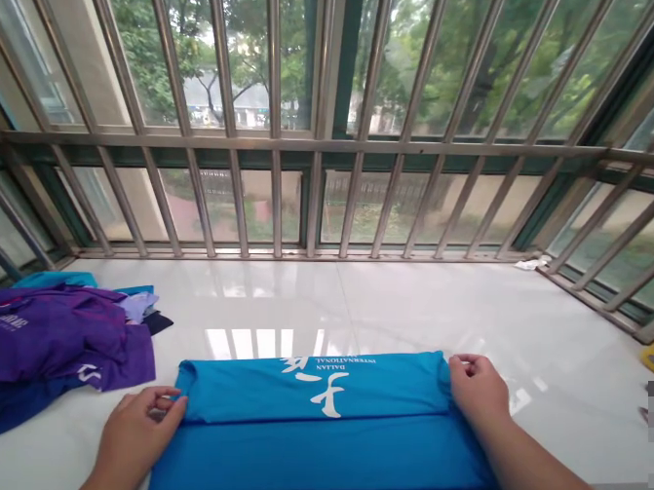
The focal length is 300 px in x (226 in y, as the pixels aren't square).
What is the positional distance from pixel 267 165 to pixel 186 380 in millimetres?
665

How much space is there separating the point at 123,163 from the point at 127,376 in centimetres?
68.2

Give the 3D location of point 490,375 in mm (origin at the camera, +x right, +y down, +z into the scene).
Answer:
(258, 275, 482)

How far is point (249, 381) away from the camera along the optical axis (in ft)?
1.618

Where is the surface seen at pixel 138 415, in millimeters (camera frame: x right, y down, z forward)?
(-251, 300, 363)

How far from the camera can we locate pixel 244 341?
1.231 m

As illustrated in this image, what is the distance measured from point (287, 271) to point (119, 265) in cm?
51.7

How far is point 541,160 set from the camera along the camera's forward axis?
2.822ft

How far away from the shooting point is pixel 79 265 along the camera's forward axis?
86.8 centimetres

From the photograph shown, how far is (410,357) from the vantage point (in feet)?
1.905

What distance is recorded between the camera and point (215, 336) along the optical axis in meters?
1.183

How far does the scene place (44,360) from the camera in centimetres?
43.8

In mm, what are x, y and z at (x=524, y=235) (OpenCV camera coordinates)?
(658, -40, 1075)

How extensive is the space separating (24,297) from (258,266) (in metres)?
0.556

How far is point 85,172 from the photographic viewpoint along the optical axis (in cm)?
198.7

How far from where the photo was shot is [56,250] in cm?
83.0
